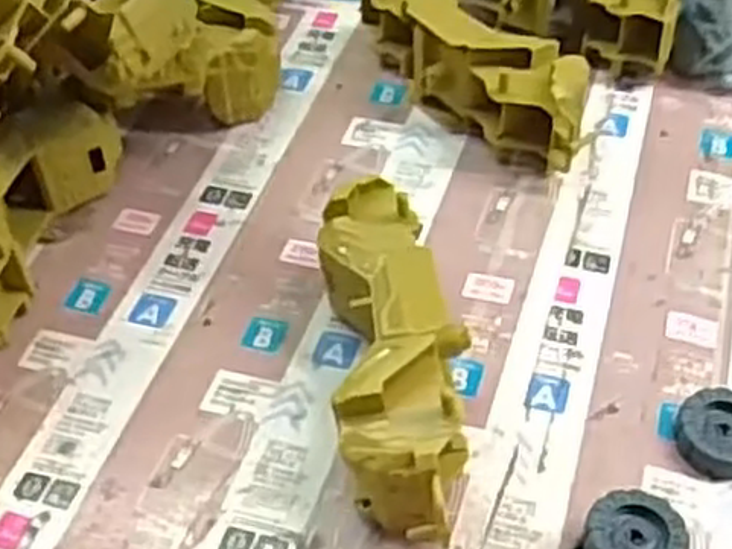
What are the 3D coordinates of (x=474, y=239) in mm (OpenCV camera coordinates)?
(54, -18, 533)

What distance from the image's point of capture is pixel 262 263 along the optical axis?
534 millimetres

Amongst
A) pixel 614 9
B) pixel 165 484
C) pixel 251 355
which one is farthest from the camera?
pixel 614 9

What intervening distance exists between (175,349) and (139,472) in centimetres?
6.8

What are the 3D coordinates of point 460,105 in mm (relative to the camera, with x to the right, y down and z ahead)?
(51, -92, 580)

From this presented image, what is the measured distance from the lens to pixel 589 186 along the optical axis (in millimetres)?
554

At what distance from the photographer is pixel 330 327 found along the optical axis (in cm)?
50.2

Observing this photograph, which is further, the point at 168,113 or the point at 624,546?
the point at 168,113

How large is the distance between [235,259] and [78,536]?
16.5 cm

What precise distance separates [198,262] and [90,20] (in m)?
0.129

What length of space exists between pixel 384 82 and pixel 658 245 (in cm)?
19.6

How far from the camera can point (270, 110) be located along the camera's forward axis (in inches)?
24.28

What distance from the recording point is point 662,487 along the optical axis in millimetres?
434

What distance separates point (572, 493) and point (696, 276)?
14.1 cm

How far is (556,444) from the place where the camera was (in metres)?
0.449

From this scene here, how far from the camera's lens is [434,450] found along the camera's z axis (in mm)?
387

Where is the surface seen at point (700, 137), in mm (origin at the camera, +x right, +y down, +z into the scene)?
(183, -75, 579)

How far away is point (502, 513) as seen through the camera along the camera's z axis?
42.8 centimetres

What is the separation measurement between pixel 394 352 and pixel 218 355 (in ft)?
0.368

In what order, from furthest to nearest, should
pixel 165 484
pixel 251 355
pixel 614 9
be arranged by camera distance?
pixel 614 9 > pixel 251 355 > pixel 165 484

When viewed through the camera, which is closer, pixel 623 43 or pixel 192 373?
pixel 192 373

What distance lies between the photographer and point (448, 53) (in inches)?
22.34

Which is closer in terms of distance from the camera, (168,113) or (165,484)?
(165,484)
